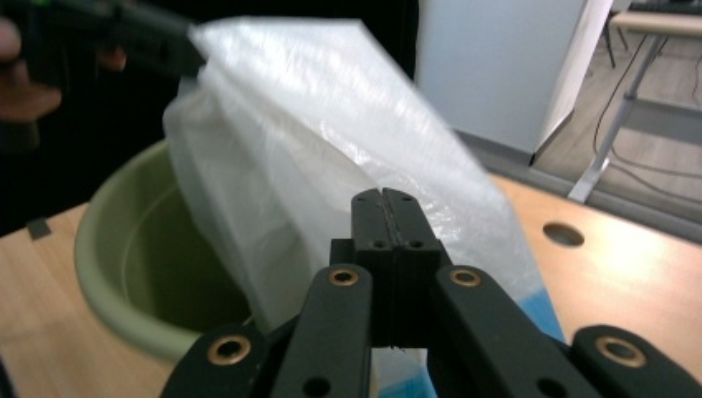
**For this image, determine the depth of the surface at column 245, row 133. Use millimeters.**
159 millimeters.

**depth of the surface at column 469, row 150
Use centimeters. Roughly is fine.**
Roughly 196 centimeters.

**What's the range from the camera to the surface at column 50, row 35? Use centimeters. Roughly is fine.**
About 16 centimeters from the camera.

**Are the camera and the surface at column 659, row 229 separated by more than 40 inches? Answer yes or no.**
Yes.

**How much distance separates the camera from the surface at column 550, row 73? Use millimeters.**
About 1592 millimeters.

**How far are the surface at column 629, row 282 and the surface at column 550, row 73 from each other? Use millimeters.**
I'd say 1472 millimeters.

